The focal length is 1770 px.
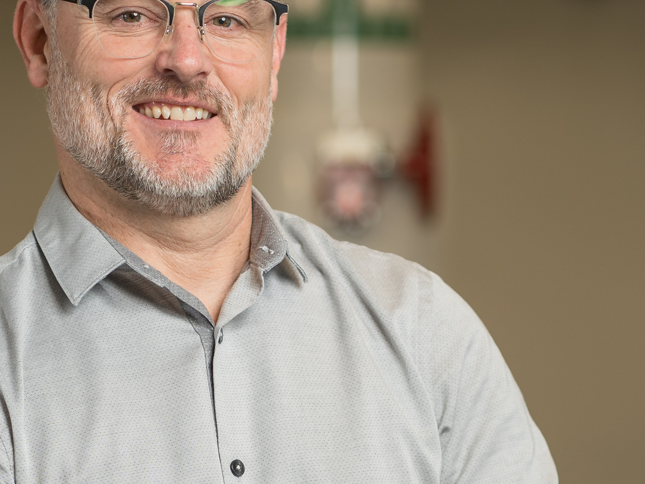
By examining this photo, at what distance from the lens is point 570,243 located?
572 cm

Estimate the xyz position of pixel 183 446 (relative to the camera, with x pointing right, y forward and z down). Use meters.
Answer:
(-0.12, 1.50, 0.17)

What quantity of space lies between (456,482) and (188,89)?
0.42m

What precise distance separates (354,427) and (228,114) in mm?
295

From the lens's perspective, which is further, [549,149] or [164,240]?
[549,149]

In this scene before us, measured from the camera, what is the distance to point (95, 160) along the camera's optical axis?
60.6 inches

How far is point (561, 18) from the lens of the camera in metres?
5.75

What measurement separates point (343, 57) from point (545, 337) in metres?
2.03

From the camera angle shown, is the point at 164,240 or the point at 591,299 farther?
the point at 591,299

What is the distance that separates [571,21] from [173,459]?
4452mm

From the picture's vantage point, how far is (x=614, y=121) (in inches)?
226

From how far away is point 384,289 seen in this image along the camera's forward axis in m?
1.65

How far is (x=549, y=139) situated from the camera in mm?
5733

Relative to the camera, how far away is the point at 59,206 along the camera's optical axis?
1591mm

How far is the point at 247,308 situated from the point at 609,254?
4.25m

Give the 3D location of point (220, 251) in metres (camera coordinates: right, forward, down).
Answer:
(-0.09, 1.61, 0.01)

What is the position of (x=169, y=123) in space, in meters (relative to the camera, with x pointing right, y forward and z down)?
(-0.13, 1.53, -0.10)

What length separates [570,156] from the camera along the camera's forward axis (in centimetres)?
574

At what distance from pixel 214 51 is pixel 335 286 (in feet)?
0.84

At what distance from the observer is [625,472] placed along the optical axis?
5672 millimetres

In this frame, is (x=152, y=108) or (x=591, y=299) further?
(x=591, y=299)
